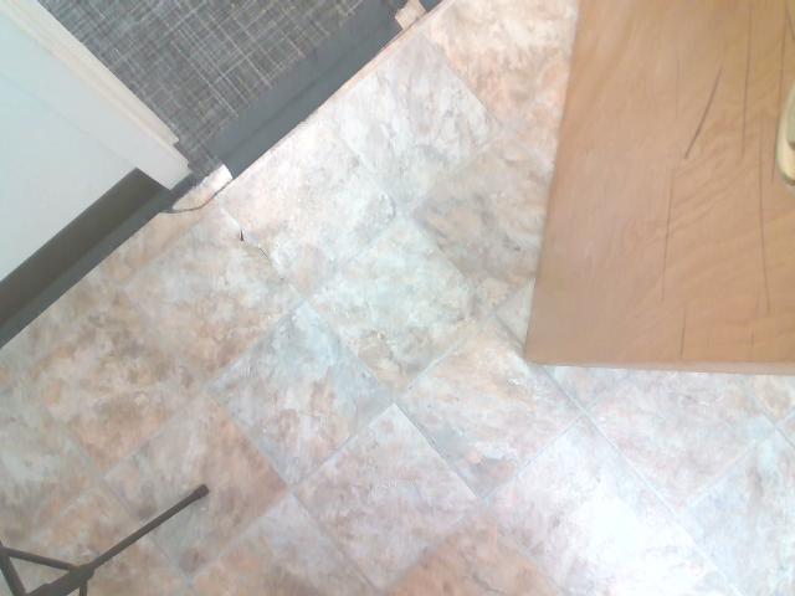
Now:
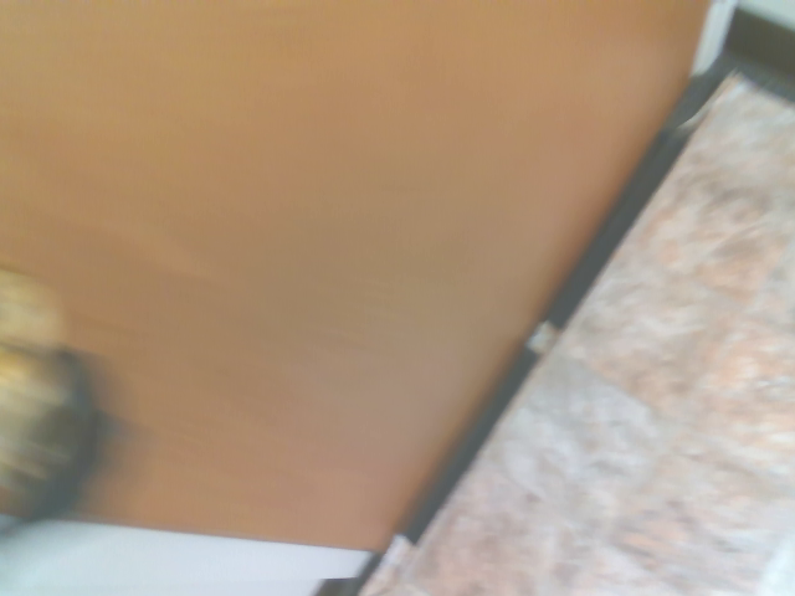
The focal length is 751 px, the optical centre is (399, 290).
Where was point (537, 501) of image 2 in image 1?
[360, 159]
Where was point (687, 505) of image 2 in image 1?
[489, 194]
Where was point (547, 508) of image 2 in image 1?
[367, 167]
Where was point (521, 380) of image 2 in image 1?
[378, 45]
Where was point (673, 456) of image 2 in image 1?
[493, 149]
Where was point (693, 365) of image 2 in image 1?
[540, 73]
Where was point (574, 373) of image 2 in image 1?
[430, 51]
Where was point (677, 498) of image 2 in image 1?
[483, 185]
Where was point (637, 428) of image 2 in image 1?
[470, 118]
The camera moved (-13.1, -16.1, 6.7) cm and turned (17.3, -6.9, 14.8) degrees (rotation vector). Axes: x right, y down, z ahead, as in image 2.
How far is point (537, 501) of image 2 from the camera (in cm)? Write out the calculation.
Same point in image 1: (360, 159)
Lens distortion: small
Corrected for the turn = (360, 159) rotated by (-17.3, 6.9, -14.8) degrees = (447, 388)
Disparity in y = 388 - 501 = -113 px
Pixels from centre = 388 - 290 = 98 px
Depth = (focal length * move down - pixels from centre * move ahead) / disparity = (751 * (-16.1) - 98 * 6.7) / (-113) = (-12091.1 - 656.6) / (-113) = -12747.7 / (-113) = 112.8 cm
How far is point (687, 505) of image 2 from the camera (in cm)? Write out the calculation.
Same point in image 1: (489, 194)
Lens distortion: small
Corrected for the turn = (489, 194) rotated by (-17.3, 6.9, -14.8) degrees = (584, 388)
Disparity in y = 388 - 505 = -117 px
Pixels from centre = 388 - 290 = 98 px
Depth = (focal length * move down - pixels from centre * move ahead) / disparity = (751 * (-16.1) - 98 * 6.7) / (-117) = (-12091.1 - 656.6) / (-117) = -12747.7 / (-117) = 109.0 cm
